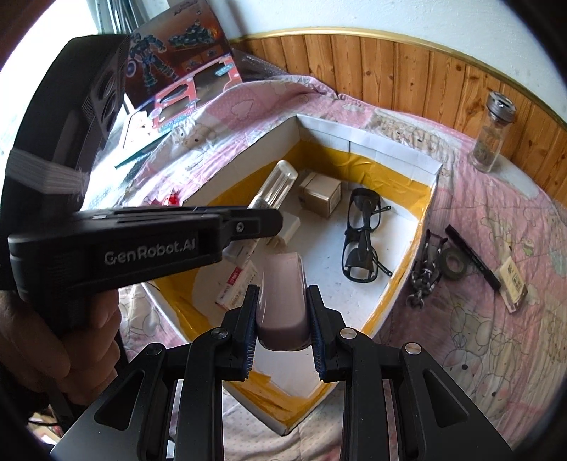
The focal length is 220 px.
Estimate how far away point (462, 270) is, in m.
0.232
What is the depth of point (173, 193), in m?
0.440
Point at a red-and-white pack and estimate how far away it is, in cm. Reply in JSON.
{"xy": [237, 283], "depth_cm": 26.1}
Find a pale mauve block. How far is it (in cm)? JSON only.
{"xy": [281, 298], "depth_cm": 10.1}
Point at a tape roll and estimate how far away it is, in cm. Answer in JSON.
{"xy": [453, 262], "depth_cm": 24.4}
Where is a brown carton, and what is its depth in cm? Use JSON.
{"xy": [322, 195], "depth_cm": 29.7}
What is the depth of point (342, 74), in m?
0.489
